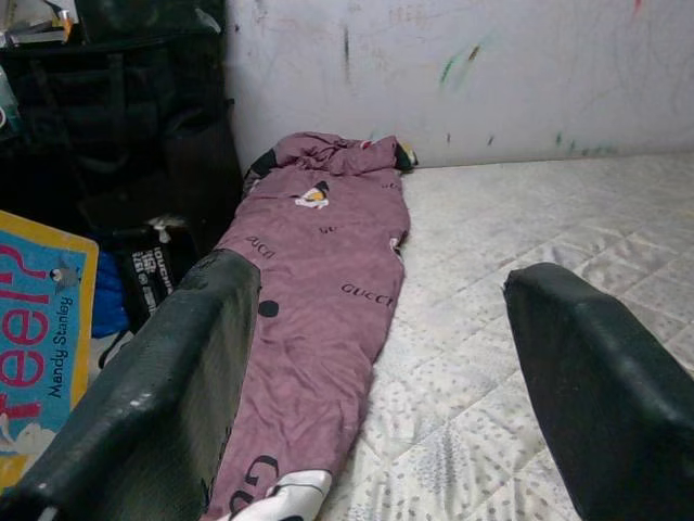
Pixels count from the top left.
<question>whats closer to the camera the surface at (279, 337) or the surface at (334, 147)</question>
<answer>the surface at (279, 337)</answer>
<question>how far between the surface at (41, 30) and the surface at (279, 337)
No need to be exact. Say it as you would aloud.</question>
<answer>one hundred twenty-four centimetres</answer>
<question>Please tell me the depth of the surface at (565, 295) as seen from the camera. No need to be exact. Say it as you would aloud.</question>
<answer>eight centimetres</answer>
